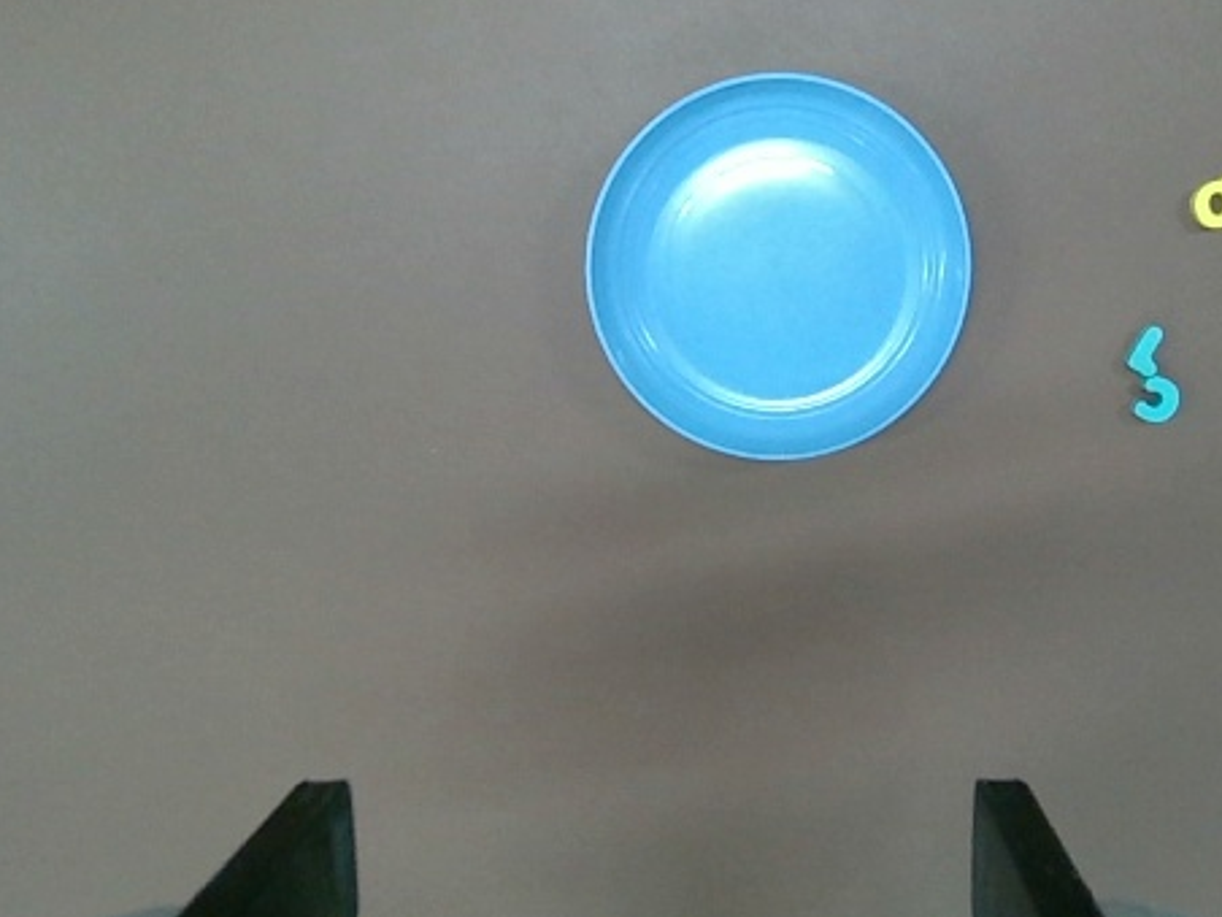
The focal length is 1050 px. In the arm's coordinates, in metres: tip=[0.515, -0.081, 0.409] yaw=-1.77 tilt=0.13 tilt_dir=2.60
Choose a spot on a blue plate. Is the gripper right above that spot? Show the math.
Blue plate: at (782, 244)
Going straight down, the gripper lands at: (747, 360)
Offset right in the image ≈ 0.020 m
Offset up in the image ≈ 0.060 m
Image right, in the arm's axes = (cos(yaw), sin(yaw)) = (cos(-1.77), sin(-1.77)) = (-0.198, -0.980)
Image up, in the arm's axes = (-sin(yaw), cos(yaw)) = (0.980, -0.198)
Move = offset right * image right + offset up * image up = 0.020 * (-0.198, -0.980) + 0.060 * (0.980, -0.198) = (0.055, -0.031) m
Goal = tip + move = (0.515, -0.081) + (0.055, -0.031) = (0.570, -0.112) m
Distance to move = sqrt(0.055^2 + (-0.031)^2) = 0.063 m
Lined up (within 0.02 m)? 0.063 >= 0.02, so no
